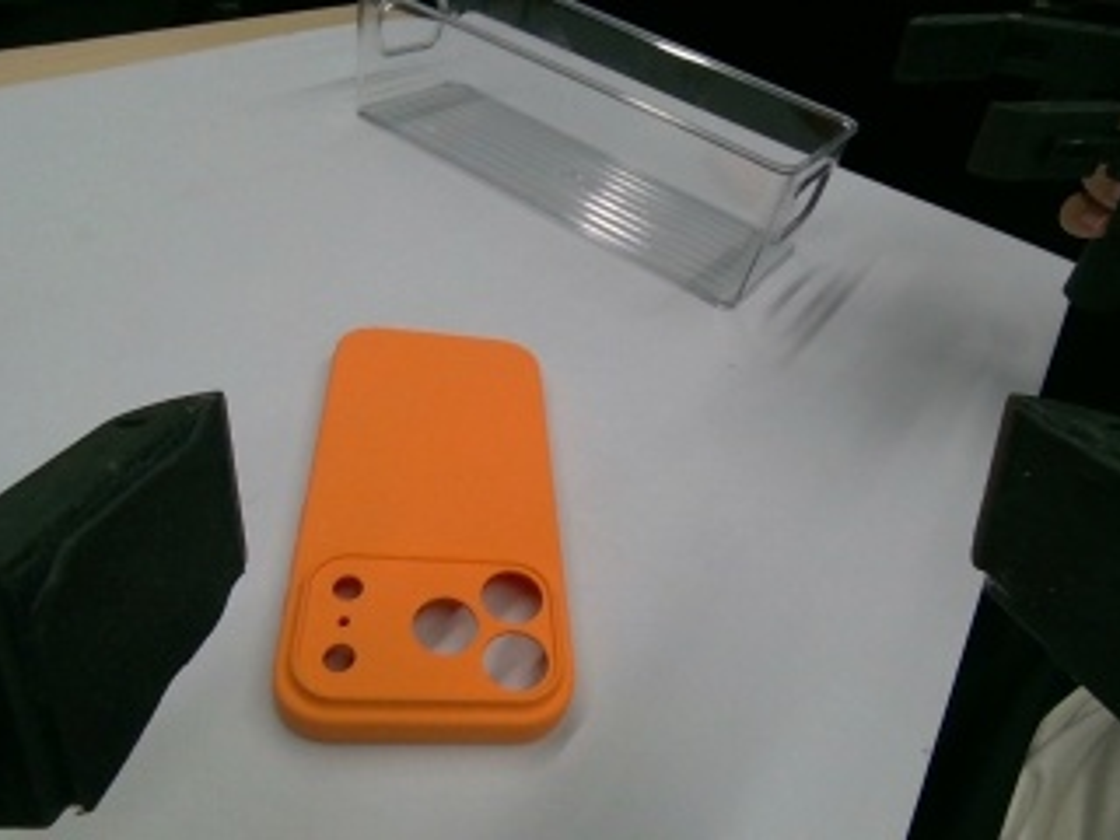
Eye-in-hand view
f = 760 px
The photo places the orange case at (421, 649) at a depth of 191 millimeters.
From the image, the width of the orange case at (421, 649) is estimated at 74 millimeters.
